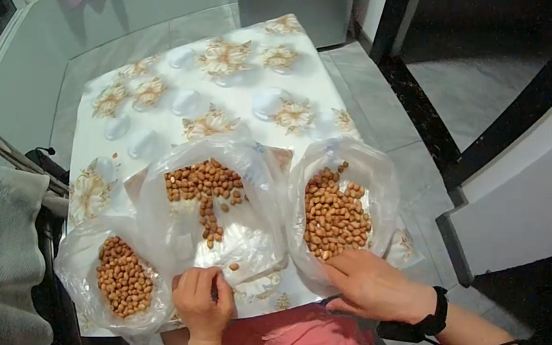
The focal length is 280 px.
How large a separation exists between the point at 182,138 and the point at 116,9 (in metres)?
1.581

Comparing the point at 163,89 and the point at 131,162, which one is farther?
the point at 163,89

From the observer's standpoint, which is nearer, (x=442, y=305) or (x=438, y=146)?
(x=442, y=305)

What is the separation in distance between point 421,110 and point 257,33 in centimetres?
92.1

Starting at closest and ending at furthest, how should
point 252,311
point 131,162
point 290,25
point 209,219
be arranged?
point 252,311 → point 209,219 → point 131,162 → point 290,25

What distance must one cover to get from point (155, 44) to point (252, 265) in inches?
64.90

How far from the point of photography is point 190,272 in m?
0.375

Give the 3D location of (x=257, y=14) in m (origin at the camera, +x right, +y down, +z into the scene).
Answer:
(-0.096, -0.694, 1.114)

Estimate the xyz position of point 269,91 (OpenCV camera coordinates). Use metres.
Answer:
(-0.014, -0.165, 0.564)

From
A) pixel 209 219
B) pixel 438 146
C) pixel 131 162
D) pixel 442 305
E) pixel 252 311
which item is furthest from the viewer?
pixel 438 146

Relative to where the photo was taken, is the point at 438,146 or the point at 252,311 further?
the point at 438,146

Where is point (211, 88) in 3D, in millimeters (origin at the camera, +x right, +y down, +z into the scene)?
(-139, -177, 573)

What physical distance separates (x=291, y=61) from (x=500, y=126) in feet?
2.406

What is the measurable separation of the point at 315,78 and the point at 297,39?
0.136 m

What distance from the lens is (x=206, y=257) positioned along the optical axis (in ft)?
1.396

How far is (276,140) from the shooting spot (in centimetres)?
51.3

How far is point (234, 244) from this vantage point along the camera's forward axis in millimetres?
434

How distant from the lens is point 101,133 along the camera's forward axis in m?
0.548

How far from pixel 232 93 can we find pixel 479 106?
4.228 feet

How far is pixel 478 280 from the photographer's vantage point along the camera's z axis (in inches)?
30.11

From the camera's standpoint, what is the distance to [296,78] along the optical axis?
575mm

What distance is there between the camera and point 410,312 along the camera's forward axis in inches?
11.16

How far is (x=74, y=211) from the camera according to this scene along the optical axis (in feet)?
1.552
